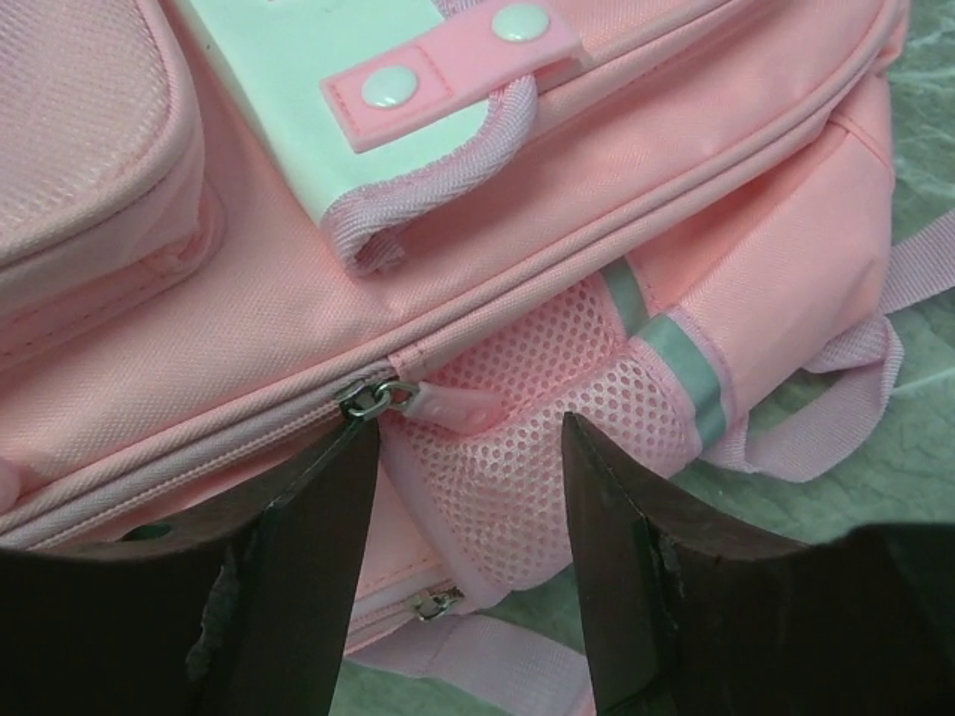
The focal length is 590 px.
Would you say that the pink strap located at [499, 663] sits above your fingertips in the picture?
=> no
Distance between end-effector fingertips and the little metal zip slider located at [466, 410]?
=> 0.3in
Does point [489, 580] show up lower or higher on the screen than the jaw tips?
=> lower
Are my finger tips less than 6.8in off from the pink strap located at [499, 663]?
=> yes
